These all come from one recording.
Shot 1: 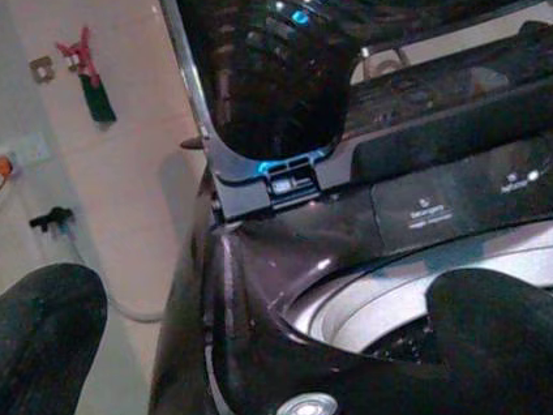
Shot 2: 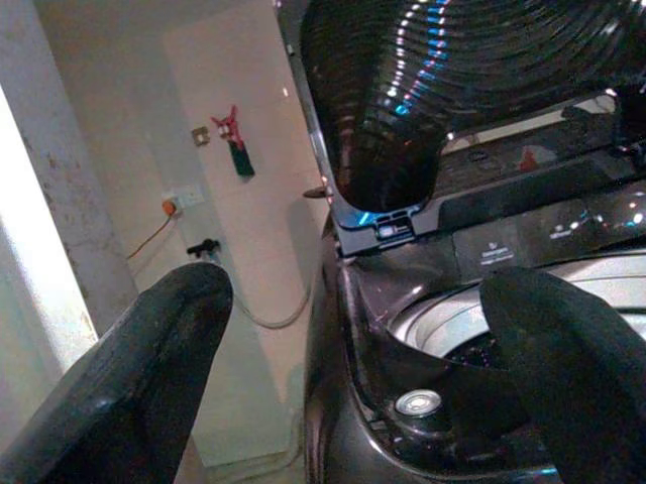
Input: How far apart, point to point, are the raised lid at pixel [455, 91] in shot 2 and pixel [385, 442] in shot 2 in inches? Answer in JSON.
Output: {"value_in": 16.9}
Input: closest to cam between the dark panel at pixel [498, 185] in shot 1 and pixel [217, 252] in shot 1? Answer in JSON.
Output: {"value": "pixel [217, 252] in shot 1"}
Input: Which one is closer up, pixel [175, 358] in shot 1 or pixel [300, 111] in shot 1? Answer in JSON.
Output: {"value": "pixel [175, 358] in shot 1"}
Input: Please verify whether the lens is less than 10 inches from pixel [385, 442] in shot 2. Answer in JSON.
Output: {"value": true}
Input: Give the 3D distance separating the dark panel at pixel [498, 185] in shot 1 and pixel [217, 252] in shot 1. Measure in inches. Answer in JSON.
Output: {"value_in": 12.4}
